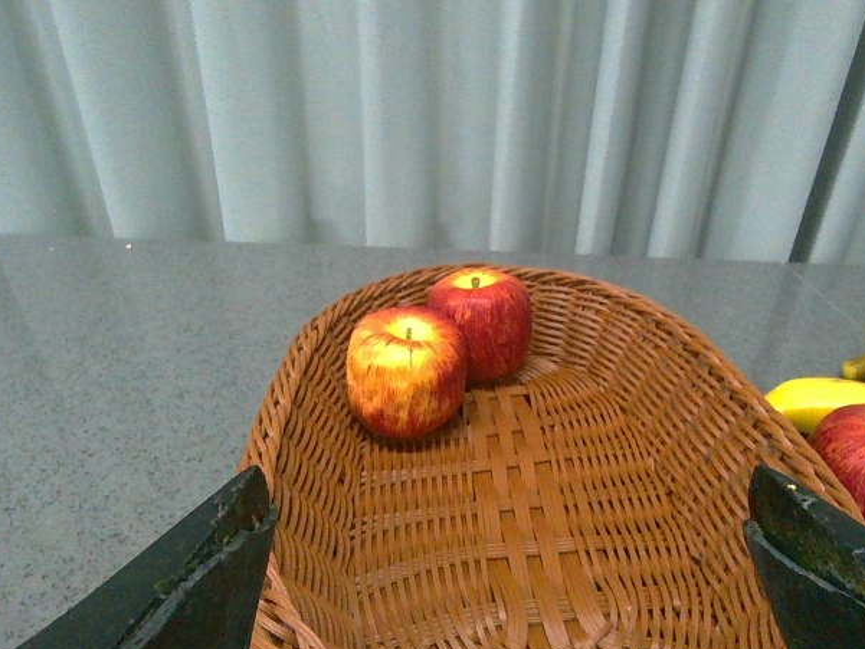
(1) How far must the end effector travel sideways and vertically to aim directly at the wicker basket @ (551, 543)?
(A) 4.0cm to the right, 14.2cm up (B) 4.0cm to the left, 14.2cm down (C) 4.0cm to the left, 14.2cm up (D) 4.0cm to the right, 14.2cm down
Solution: (D) 4.0cm to the right, 14.2cm down
(2) Tell me the sideways offset of the banana @ (808, 399) relative to the end effector.
(A) 21.3cm to the right (B) 21.3cm to the left
Solution: (A) 21.3cm to the right
(3) my fingertips and the apple @ (487, 301): how far apart?
(A) 24.9cm (B) 51.8cm (C) 35.9cm
Solution: (A) 24.9cm
(4) What's the remaining forward stroke to the banana @ (808, 399)?
(A) 43.8cm (B) 21.1cm
Solution: (B) 21.1cm
(5) The wicker basket — depth?
(A) 231.9cm (B) 113.1cm (C) 55.1cm (D) 26.9cm
Solution: (D) 26.9cm
